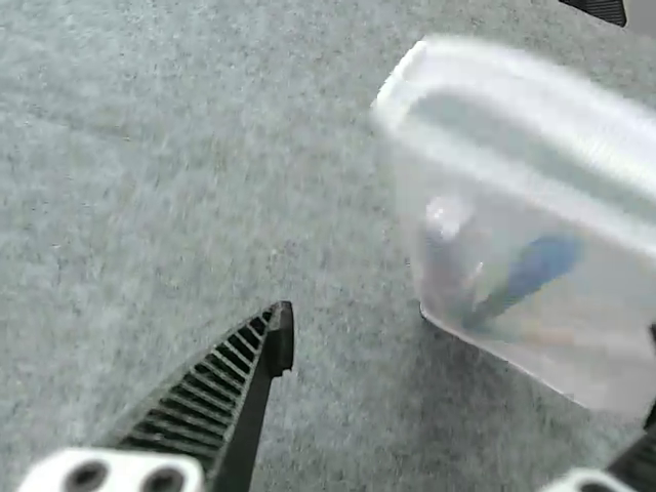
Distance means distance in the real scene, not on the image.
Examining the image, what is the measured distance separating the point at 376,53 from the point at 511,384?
10.47 inches

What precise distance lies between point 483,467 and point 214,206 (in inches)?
9.14

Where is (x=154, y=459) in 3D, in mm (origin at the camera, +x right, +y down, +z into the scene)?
(-26, 35, 74)

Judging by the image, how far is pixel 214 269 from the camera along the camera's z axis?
0.943 feet

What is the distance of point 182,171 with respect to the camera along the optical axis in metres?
0.30

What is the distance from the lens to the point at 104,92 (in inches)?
12.23

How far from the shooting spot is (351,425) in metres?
0.28

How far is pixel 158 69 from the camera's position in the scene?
32.6 cm

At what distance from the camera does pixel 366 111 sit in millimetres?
353

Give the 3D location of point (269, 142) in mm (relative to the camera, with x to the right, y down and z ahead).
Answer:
(-34, -68, 325)

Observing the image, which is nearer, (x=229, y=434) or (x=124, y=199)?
(x=229, y=434)

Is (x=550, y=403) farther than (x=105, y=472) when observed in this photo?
Yes

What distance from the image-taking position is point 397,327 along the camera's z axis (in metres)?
0.30

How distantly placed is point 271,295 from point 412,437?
4.74 inches

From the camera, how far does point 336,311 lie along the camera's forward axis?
0.971 feet

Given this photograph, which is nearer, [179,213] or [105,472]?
[105,472]

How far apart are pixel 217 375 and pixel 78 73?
0.29m
